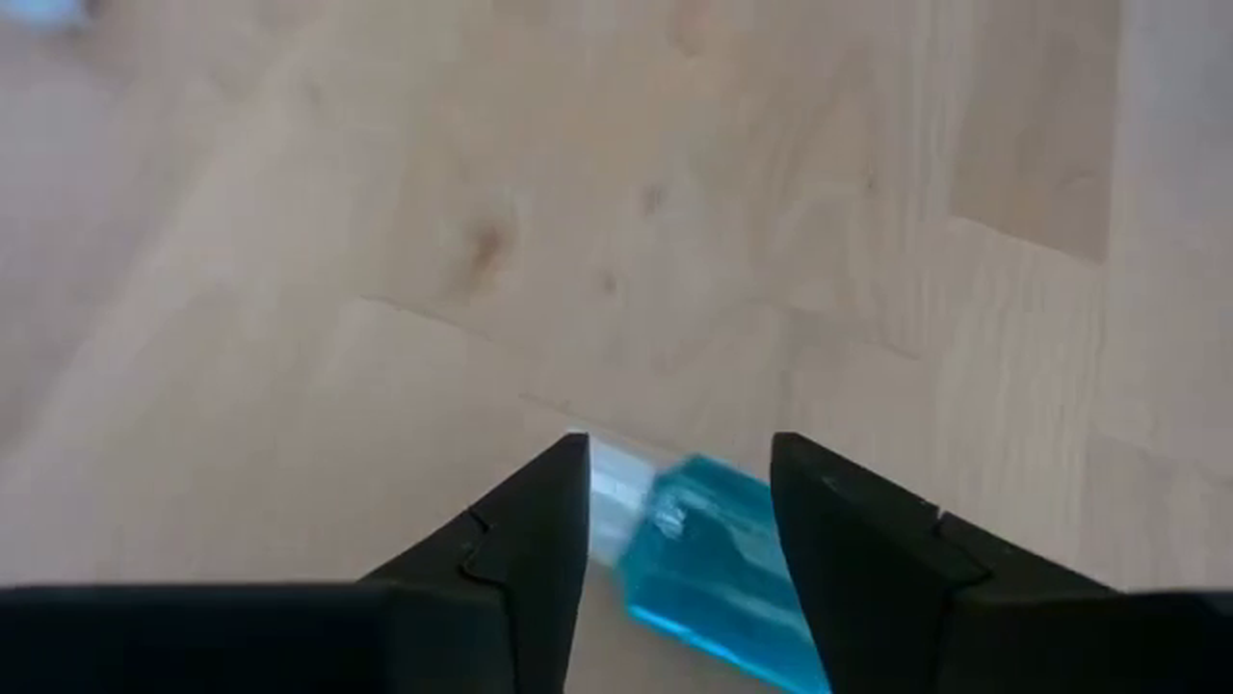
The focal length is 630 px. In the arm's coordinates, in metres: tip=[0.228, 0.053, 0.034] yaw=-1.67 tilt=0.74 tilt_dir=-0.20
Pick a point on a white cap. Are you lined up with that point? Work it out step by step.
White cap: pixel (623, 473)
Going straight down, the gripper lands at: (658, 481)
Error right in the image ~ -0.007 m
Error up in the image ~ 0.002 m
Image right, in the arm's axes = (cos(yaw), sin(yaw)) = (cos(-1.67), sin(-1.67)) = (-0.099, -0.995)
Image up, in the arm's axes = (-sin(yaw), cos(yaw)) = (0.995, -0.099)
Move = error right * image right + error up * image up = -0.007 * (-0.099, -0.995) + 0.002 * (0.995, -0.099) = (0.003, 0.007) m
Target = tip + move = (0.228, 0.053) + (0.003, 0.007) = (0.231, 0.060) m
Distance to move = sqrt(0.003**2 + 0.007**2) = 0.008 m
Lined up (within 0.02 m)? 0.008 < 0.02, so yes
